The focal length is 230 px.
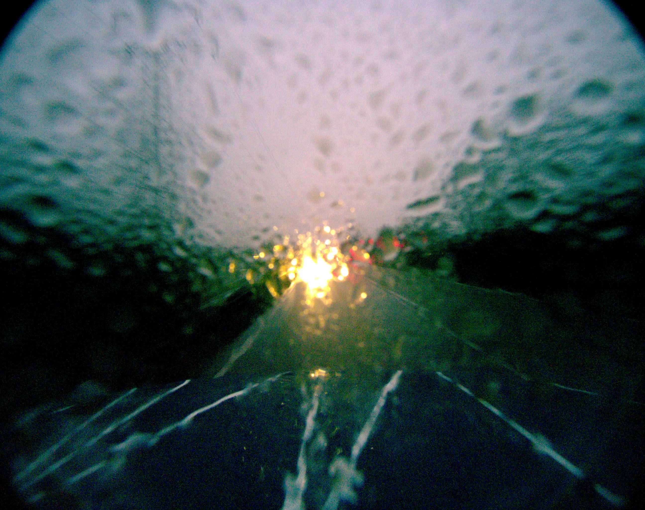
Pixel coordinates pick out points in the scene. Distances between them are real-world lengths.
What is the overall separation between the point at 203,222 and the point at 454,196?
97.6ft

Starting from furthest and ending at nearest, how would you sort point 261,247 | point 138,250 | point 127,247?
point 261,247 → point 138,250 → point 127,247

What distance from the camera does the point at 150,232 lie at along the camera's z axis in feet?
23.3

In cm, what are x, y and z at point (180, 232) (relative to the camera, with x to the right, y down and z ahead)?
(-524, -92, 829)

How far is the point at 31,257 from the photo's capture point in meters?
4.20

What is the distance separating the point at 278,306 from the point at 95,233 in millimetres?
5143

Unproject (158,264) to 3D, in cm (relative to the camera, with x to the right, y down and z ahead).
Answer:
(-534, 23, 732)

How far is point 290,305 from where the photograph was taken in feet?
25.7

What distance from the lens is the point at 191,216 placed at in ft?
33.9

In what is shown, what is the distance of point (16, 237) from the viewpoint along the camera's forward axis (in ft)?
15.2

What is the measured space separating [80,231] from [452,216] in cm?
3063

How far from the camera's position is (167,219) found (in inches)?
313

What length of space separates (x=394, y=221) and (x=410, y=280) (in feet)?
34.4

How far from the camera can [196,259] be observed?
9.20 metres

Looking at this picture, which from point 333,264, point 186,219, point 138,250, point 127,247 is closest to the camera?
point 127,247

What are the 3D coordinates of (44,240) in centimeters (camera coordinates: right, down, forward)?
(-595, -35, 483)

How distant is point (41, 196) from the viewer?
531cm

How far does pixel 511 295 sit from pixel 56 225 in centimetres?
1289

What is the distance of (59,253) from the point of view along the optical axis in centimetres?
506

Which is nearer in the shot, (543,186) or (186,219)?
(186,219)

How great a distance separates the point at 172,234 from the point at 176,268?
4.09 feet

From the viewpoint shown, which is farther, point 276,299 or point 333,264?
point 333,264

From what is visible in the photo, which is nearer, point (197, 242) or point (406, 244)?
point (197, 242)
